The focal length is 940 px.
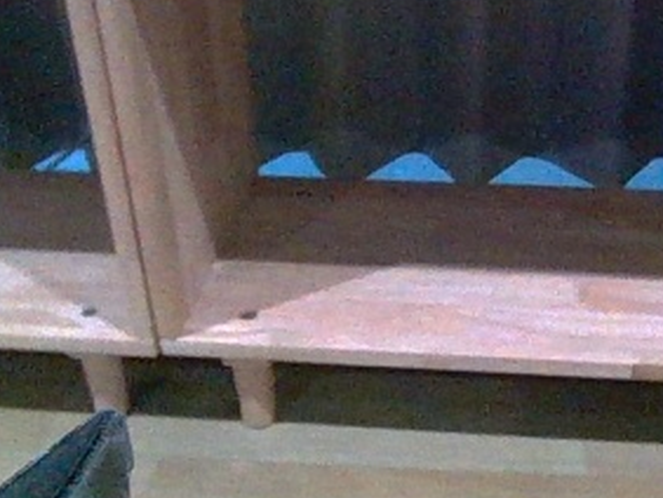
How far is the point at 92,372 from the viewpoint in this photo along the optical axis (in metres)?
0.825

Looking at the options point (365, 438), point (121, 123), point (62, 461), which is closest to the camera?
point (62, 461)

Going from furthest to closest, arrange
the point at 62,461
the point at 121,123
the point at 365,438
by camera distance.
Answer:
the point at 365,438 > the point at 121,123 > the point at 62,461

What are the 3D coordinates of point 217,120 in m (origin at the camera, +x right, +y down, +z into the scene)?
(-0.101, -0.116, 0.859)

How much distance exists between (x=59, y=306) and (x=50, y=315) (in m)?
0.014

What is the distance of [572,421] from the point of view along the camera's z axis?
0.813 meters

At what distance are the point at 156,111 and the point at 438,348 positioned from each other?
30.3 centimetres

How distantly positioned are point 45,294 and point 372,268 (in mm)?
287

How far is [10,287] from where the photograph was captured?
2.781 ft

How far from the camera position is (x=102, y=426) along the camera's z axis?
3.85 inches

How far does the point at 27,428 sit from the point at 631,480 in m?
0.511

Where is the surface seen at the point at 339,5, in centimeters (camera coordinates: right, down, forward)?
(0.9, -22.8, 87.6)

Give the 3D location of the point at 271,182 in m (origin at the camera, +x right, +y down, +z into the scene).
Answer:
(-0.060, -0.069, 0.979)

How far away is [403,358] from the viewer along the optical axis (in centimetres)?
80.1

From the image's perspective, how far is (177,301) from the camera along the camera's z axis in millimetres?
827

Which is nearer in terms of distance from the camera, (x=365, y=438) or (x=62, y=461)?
(x=62, y=461)

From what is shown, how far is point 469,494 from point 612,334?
0.184 metres

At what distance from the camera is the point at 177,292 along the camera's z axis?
824 mm

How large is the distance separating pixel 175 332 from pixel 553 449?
34.1 centimetres

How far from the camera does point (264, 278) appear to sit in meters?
0.872

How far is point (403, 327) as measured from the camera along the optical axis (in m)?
0.817

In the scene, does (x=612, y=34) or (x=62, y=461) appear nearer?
(x=62, y=461)
